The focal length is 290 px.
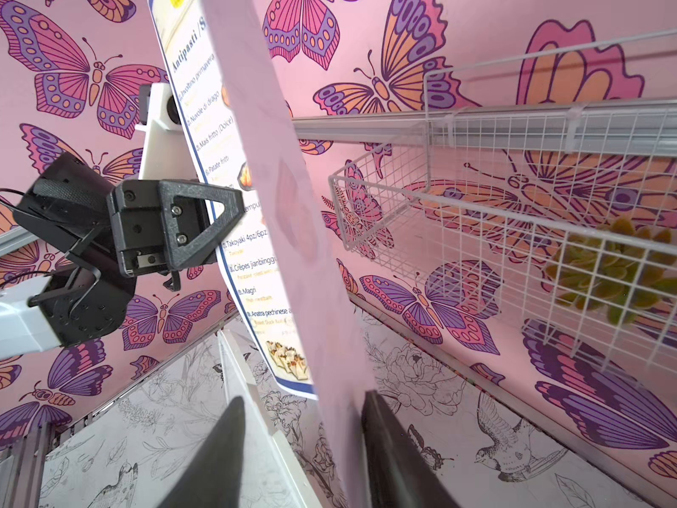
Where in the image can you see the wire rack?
(433, 201)

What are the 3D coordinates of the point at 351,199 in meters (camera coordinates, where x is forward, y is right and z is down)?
(0.583, 0.021, -0.104)

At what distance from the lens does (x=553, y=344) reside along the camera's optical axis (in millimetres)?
409

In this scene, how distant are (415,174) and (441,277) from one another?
0.170 meters

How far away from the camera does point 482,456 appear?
17.23 inches

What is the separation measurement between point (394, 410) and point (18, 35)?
0.881 metres

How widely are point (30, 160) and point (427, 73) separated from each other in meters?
0.697

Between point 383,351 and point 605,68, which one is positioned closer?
point 605,68

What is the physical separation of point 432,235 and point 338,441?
419 mm

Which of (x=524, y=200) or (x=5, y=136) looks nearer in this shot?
(x=524, y=200)

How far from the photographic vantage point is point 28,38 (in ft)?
1.411

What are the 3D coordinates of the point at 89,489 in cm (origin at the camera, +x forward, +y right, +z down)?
(48.4, -46.3, 40.8)

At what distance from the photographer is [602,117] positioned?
0.781ft

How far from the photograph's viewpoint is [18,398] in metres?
0.558

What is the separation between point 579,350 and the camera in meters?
0.390

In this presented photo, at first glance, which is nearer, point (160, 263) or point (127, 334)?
point (160, 263)

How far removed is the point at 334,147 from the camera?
1.788 feet

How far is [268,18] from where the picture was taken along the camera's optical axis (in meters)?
0.492
